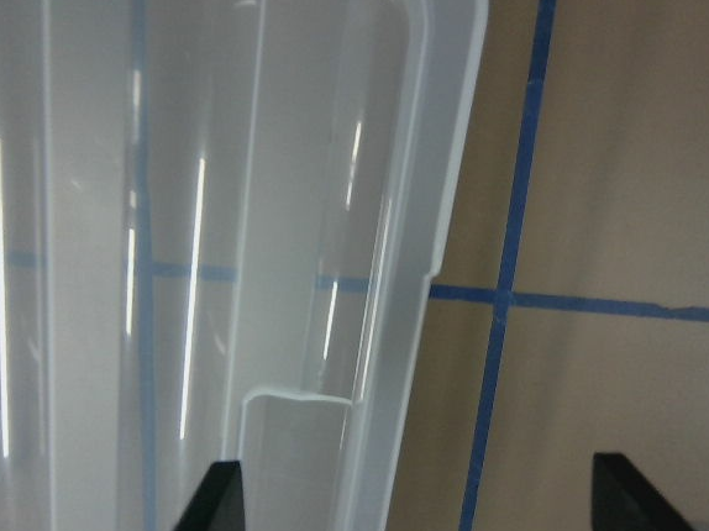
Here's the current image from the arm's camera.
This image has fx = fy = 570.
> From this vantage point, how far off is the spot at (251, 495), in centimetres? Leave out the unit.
42.1
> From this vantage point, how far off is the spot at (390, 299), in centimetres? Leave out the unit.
18.2
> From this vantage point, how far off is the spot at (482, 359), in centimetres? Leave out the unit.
38.9
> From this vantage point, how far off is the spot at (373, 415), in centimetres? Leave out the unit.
19.4
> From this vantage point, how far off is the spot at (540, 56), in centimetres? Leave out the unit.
33.1
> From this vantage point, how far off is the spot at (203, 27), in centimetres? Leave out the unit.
33.5
